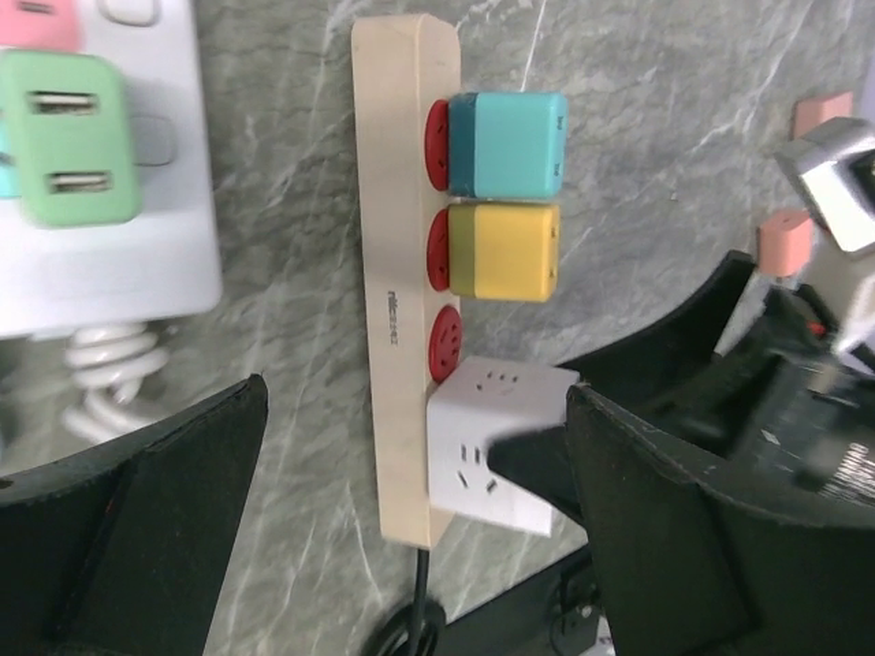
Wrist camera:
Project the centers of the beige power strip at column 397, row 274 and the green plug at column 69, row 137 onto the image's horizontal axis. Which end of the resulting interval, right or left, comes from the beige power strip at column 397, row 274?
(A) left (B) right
B
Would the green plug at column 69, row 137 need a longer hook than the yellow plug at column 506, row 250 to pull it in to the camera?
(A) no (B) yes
A
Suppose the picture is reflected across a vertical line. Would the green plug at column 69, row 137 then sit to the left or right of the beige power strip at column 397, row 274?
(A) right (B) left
A
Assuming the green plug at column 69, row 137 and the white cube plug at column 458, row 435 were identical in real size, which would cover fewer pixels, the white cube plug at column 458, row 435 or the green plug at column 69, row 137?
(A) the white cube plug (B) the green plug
A
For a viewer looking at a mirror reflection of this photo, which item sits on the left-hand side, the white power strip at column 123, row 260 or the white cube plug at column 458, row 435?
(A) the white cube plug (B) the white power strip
A
